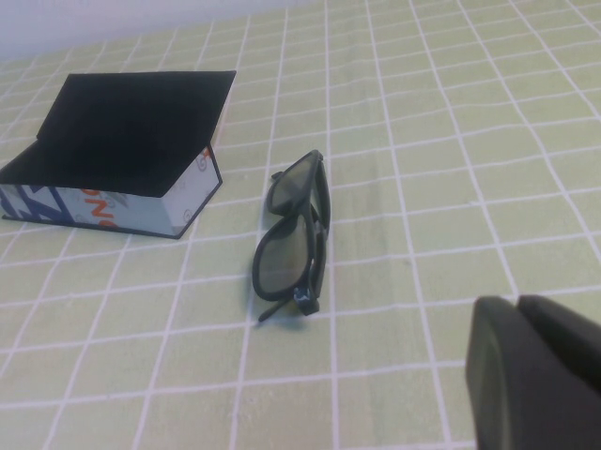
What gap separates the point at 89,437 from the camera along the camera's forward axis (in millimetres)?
281

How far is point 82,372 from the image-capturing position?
1.029 ft

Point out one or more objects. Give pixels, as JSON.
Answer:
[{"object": "glasses", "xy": [293, 235]}]

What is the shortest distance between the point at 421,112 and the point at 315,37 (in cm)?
21.7

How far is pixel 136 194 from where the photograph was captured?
0.375 m

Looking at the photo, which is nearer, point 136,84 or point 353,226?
point 353,226

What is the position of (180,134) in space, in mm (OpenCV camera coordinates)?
(-85, -74, 413)

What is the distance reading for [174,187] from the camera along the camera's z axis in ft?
1.237

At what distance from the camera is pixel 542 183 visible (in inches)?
14.03

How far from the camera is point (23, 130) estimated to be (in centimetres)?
57.7

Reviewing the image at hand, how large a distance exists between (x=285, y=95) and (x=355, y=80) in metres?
0.065

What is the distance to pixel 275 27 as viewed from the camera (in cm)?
66.7

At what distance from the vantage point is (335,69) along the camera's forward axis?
544 mm

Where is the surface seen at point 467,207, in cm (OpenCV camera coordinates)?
(10.4, -1.8, 35.3)

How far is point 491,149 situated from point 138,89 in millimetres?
272

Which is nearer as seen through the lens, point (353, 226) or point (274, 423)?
point (274, 423)

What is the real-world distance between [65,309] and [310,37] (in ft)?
1.331

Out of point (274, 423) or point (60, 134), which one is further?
point (60, 134)
